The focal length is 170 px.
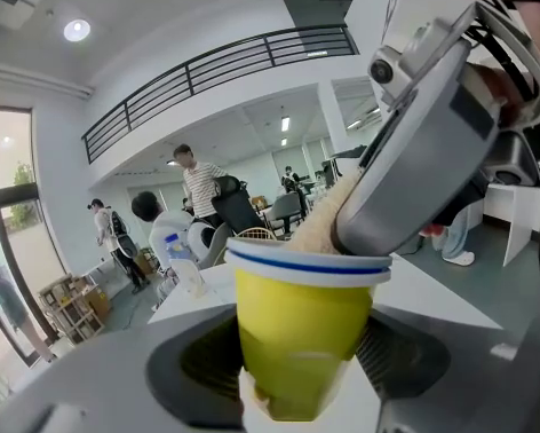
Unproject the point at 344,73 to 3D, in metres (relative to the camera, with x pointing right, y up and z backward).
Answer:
(1.204, 2.514, -2.334)

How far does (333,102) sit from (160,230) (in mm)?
3037

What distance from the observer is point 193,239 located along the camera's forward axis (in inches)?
46.96

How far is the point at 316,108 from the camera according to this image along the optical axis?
3.906 m

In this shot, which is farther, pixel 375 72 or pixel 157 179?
pixel 157 179

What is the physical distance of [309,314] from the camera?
0.172ft

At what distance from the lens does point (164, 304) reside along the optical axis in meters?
0.496

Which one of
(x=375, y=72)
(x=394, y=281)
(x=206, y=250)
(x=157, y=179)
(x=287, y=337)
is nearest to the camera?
(x=287, y=337)

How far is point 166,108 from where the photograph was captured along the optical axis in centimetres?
285.8

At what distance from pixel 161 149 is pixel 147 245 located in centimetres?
258.7

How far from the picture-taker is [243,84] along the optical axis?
2.526 m

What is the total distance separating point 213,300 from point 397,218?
493mm

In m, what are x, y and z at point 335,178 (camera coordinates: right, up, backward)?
(0.846, 0.509, -2.116)

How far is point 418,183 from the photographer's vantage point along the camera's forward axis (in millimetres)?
41

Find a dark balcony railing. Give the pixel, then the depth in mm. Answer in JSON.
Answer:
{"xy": [220, 68], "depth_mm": 2623}

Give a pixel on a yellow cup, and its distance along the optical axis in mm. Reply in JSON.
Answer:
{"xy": [302, 325], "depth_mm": 54}

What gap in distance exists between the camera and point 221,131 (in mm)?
3921

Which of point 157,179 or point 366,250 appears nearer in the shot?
point 366,250

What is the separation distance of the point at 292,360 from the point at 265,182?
6.145 meters
